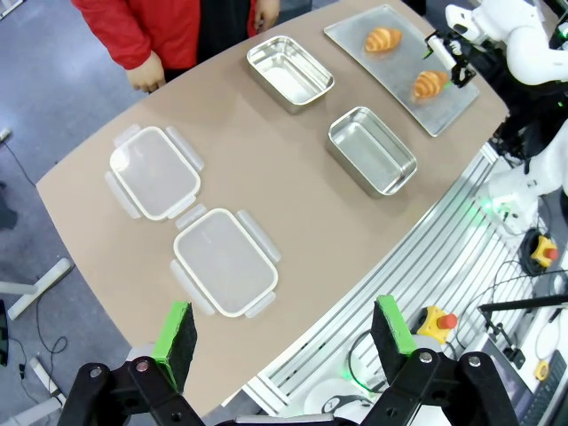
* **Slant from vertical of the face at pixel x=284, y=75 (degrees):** 89°
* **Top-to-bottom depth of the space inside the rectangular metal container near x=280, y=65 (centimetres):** 5.1 cm
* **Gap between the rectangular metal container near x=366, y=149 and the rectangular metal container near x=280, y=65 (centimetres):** 6.4 cm
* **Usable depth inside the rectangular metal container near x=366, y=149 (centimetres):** 5.1 cm
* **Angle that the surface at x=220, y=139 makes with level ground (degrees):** 0°
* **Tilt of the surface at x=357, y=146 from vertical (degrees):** 89°
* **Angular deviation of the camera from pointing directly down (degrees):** 17°
